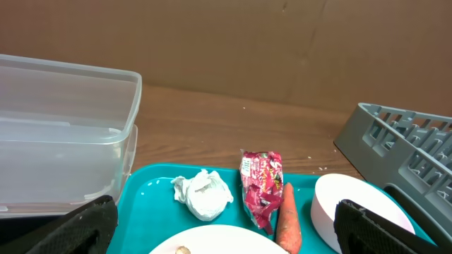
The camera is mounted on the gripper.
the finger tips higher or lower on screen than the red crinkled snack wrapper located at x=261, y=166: Lower.
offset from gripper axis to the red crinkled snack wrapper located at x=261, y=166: 54 mm right / 133 mm down.
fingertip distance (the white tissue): 195 mm.
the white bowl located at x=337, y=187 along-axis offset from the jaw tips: 195 mm.
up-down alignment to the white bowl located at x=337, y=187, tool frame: 156 mm down.
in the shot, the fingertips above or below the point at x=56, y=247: Above.
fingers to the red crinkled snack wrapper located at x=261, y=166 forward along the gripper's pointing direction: 214 mm.
